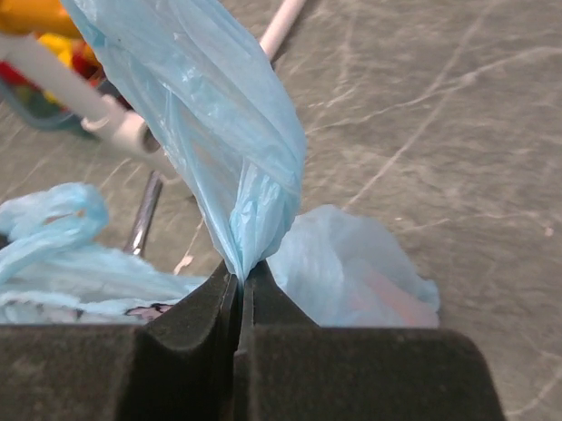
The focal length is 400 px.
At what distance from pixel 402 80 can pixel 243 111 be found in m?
0.412

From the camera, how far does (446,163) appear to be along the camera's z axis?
413mm

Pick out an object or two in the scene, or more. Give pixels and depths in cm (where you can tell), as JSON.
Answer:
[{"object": "pinkish tint", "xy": [396, 306]}, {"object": "bag", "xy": [241, 269], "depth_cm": 11.2}]

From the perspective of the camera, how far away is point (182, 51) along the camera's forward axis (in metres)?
0.096

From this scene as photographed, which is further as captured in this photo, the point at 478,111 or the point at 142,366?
the point at 478,111

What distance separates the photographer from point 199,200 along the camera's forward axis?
118mm

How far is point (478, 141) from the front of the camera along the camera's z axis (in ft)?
1.355

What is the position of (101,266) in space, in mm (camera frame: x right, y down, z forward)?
(-122, 38, 261)

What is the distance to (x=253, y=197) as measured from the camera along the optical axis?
112mm

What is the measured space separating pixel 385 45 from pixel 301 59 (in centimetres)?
10.5

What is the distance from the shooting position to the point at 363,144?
1.469 ft

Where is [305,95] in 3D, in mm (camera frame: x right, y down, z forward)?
(30, -144, 495)

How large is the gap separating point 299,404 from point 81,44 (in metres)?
0.591

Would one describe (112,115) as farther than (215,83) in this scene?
Yes

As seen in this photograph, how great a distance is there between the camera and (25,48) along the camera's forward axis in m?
0.249

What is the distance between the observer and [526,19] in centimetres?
44.8

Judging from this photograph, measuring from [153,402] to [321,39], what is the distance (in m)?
0.546

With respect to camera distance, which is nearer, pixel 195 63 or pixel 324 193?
pixel 195 63
